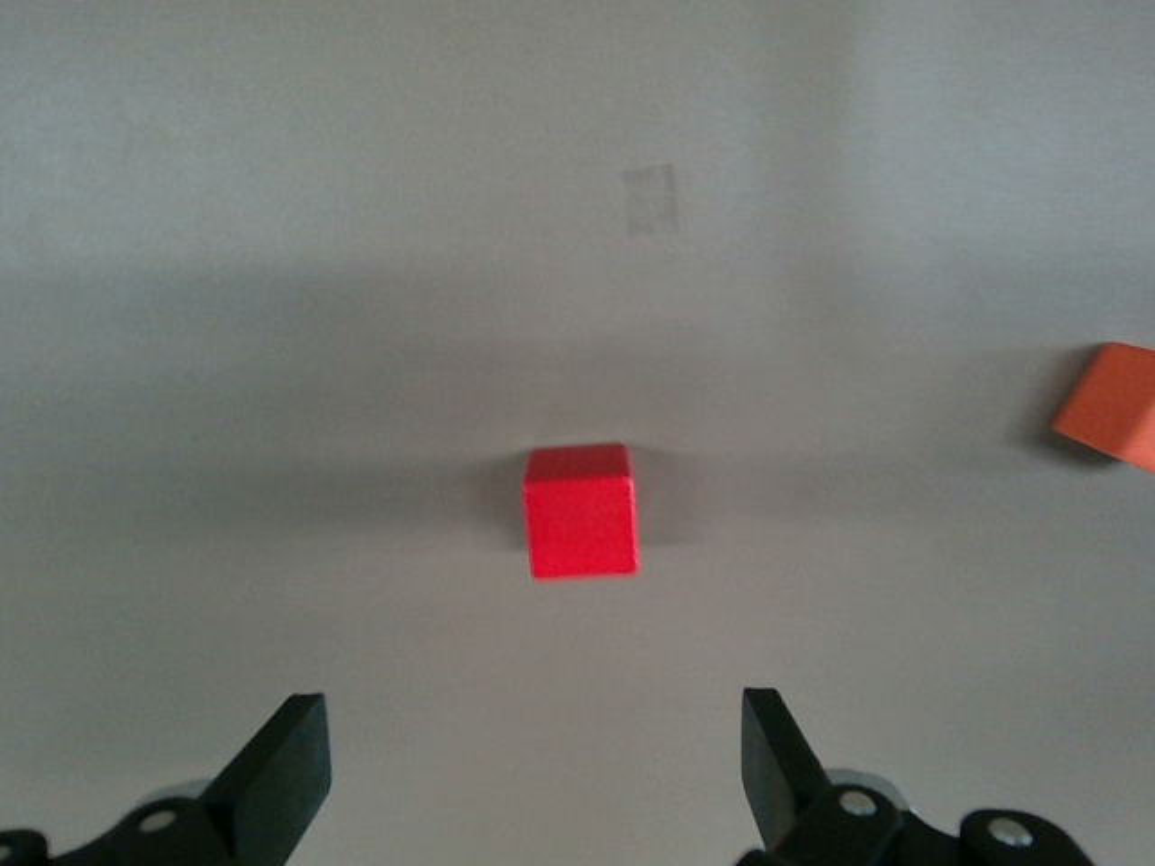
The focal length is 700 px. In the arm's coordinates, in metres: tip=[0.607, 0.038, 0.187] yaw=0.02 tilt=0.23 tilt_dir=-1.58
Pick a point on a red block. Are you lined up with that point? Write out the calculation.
Red block: at (580, 486)
Where the gripper would land: (561, 465)
Error right in the image ≈ 0.008 m
Error up in the image ≈ -0.005 m
Image right, in the arm's axes = (cos(yaw), sin(yaw)) = (cos(0.02), sin(0.02)) = (1.000, 0.020)
Image up, in the arm's axes = (-sin(yaw), cos(yaw)) = (-0.020, 1.000)
Move = error right × image right + error up × image up = 0.008 × (1.000, 0.020) + (-0.005) × (-0.020, 1.000) = (0.008, -0.005) m
Goal = tip + move = (0.607, 0.038) + (0.008, -0.005) = (0.615, 0.033) m
Distance to move = √(0.008² + (-0.005)²) = 0.009 m
Lined up (within 0.02 m)? 0.009 < 0.02, so yes
